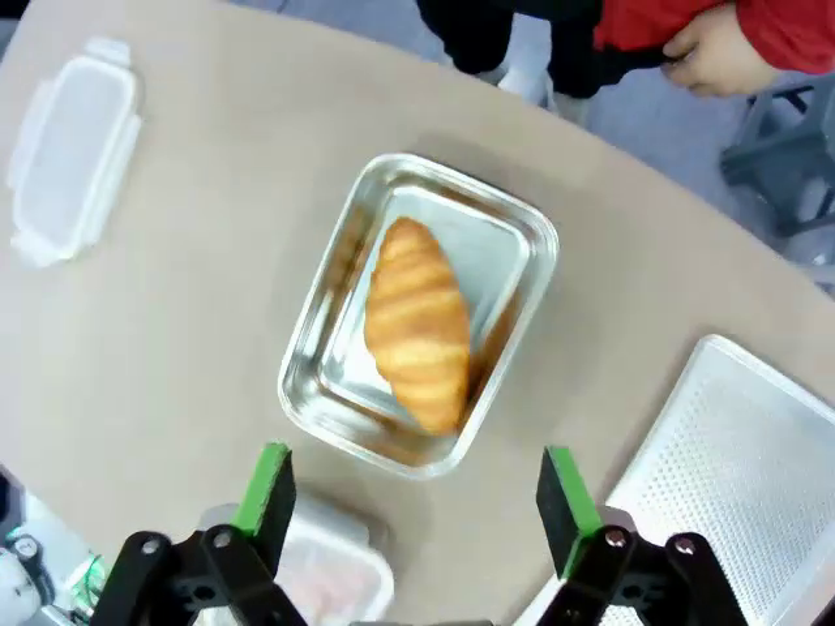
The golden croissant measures 6.6 cm across.
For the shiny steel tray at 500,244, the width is 12.7 cm.
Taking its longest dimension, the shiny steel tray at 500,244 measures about 18.7 cm.
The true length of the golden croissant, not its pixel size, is 13.1 cm.
